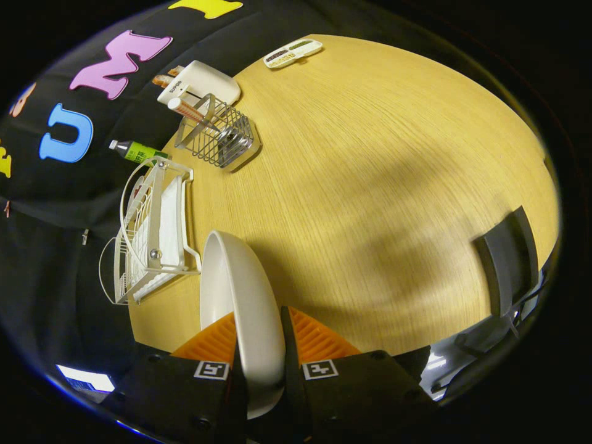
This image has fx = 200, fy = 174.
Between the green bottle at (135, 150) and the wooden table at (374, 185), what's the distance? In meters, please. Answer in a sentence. Going straight from the green bottle at (135, 150) to the wooden table at (374, 185) covers 0.604 m.
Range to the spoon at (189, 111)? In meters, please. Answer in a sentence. The scene depth at the spoon at (189, 111) is 0.155 m.
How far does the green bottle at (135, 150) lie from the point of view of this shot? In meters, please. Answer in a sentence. From the lens, the green bottle at (135, 150) is about 0.405 m away.
